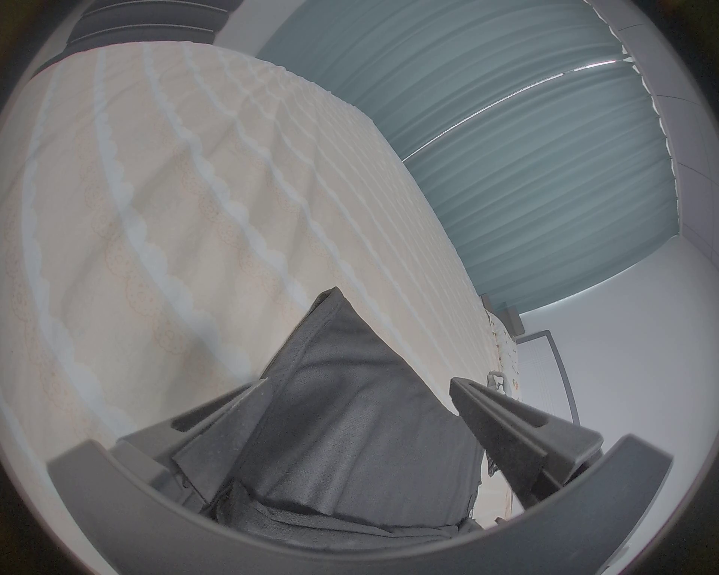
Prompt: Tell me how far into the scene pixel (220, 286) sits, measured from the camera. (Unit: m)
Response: 0.116 metres

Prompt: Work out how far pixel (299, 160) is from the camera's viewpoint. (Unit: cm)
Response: 23.3 centimetres

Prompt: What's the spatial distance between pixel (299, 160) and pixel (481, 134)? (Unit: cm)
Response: 139.0 centimetres

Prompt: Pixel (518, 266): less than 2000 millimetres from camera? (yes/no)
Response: yes

